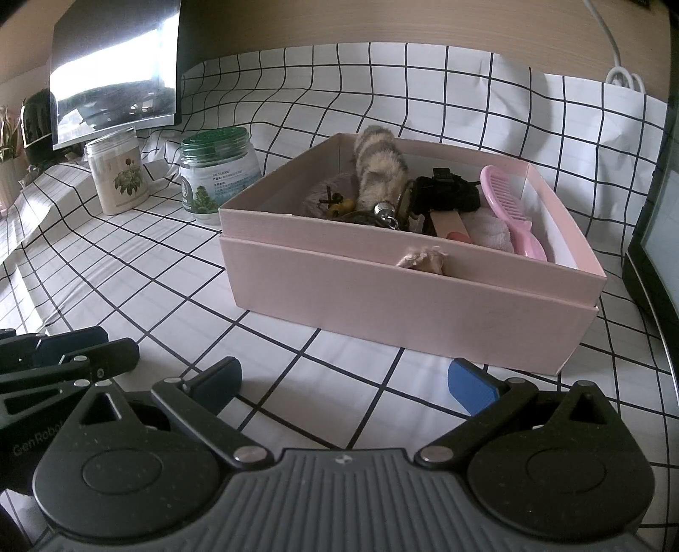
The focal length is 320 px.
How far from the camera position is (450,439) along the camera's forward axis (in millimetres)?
62

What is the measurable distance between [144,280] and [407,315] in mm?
201

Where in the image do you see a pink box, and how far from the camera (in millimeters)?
[382, 294], 148 millimeters

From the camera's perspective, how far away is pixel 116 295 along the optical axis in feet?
0.657

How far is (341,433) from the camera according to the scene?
0.130 m

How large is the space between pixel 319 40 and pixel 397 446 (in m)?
0.444

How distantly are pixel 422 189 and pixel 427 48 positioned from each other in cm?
19.3

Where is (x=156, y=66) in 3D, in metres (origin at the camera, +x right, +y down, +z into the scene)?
(-0.254, -0.298, 0.285)

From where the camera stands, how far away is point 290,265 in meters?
0.156

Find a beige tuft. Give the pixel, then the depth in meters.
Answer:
(421,256), 0.129 meters

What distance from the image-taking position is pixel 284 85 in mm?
377

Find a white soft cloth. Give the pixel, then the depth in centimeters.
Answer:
(487, 230), 18.6 centimeters

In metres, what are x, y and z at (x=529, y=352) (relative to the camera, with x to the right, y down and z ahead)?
(0.093, 0.032, 0.139)

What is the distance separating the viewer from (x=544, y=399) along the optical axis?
0.248ft

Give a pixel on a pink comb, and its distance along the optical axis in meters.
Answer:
[514,212], 0.193 meters

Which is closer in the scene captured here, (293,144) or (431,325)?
(431,325)

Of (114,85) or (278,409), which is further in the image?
(114,85)

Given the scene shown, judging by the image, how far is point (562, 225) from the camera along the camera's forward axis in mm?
164

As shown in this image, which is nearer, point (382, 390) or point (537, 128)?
point (382, 390)

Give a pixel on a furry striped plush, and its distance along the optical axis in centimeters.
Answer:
(377,170), 18.6 centimeters

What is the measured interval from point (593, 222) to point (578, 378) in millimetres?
202

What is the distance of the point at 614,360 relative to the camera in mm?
150
